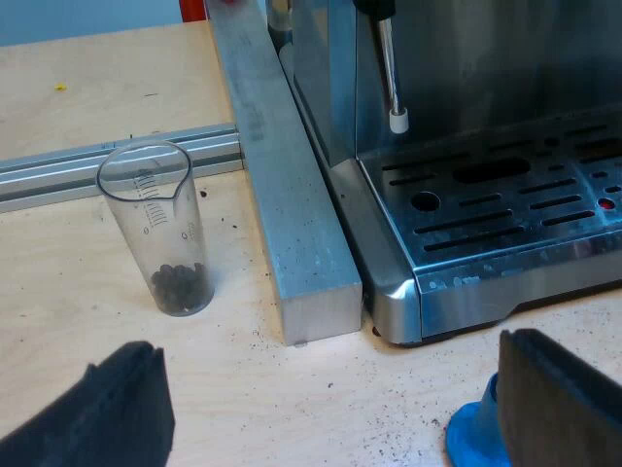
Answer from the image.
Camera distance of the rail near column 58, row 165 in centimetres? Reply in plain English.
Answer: Along the camera's viewing axis, the rail near column 58, row 165 is 46.1 centimeters out.
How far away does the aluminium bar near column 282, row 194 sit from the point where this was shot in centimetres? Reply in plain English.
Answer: The depth of the aluminium bar near column 282, row 194 is 40.1 centimeters.
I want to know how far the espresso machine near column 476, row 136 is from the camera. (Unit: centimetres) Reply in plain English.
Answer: Along the camera's viewing axis, the espresso machine near column 476, row 136 is 42.7 centimeters out.
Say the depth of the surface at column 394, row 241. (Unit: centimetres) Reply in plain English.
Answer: The range from the camera to the surface at column 394, row 241 is 36.2 centimeters.
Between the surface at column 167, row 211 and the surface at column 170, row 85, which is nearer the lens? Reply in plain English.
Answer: Comparing how far the surface at column 170, row 85 and the surface at column 167, row 211 are from the camera, the nearer is the surface at column 167, row 211.
